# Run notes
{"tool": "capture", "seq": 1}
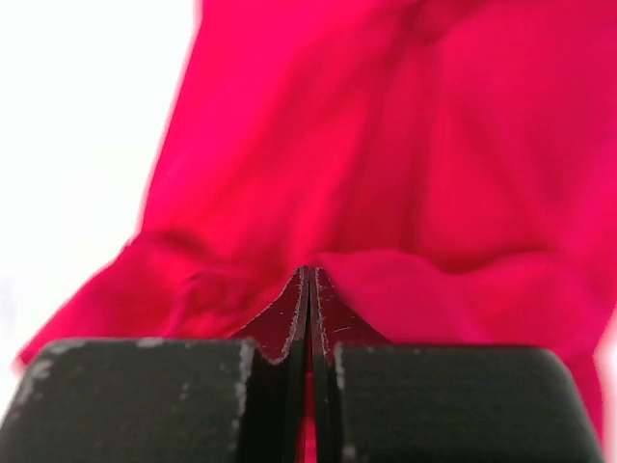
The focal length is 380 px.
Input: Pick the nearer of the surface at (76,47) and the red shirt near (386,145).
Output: the red shirt near (386,145)
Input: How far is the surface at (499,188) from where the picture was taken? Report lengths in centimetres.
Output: 14.8 cm
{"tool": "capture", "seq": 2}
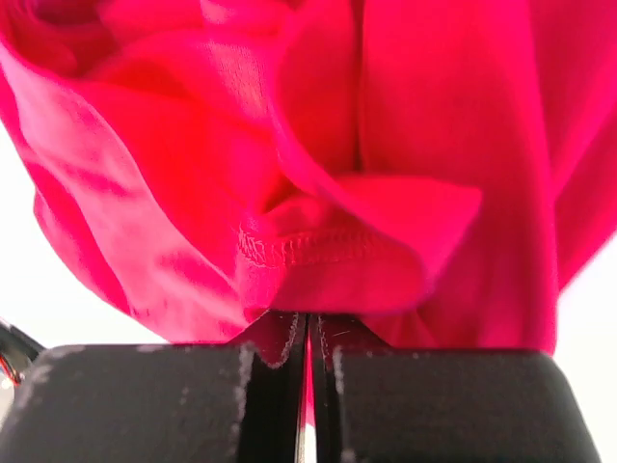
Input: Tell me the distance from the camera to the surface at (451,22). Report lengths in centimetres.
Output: 8.4 cm
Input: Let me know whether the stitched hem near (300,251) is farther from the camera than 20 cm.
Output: no
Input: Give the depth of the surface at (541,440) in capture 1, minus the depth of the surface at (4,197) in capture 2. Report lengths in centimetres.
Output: -23.3 cm
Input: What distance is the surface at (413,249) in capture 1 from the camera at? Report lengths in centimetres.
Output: 15.7 cm
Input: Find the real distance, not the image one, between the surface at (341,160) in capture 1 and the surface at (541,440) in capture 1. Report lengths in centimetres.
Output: 14.2 cm
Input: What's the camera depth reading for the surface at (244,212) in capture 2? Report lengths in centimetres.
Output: 11.8 cm
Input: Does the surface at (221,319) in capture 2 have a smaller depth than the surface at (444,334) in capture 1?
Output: no
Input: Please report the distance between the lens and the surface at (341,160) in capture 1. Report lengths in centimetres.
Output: 16.3 cm
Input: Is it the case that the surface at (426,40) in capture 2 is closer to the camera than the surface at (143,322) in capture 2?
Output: yes
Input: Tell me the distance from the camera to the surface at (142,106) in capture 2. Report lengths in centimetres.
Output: 11.6 cm
